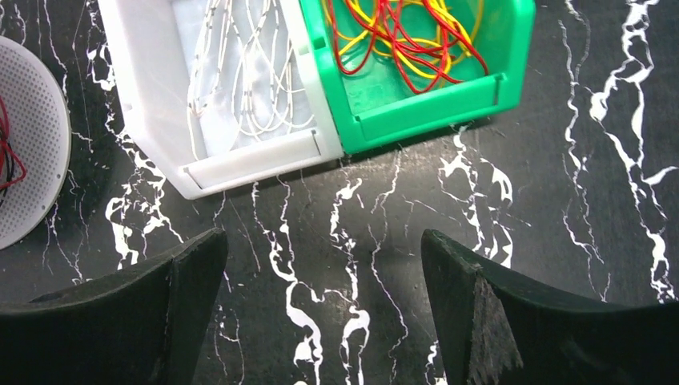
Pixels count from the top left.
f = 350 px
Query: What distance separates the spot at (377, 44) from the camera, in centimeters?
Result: ~26.1 cm.
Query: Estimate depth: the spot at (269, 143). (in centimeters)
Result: ~23.2 cm.
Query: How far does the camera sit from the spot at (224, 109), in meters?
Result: ~0.278 m.
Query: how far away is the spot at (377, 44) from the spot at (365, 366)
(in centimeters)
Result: ~24.5 cm.
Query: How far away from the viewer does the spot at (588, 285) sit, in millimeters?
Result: ~249 mm.
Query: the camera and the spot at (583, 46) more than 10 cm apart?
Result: Yep.
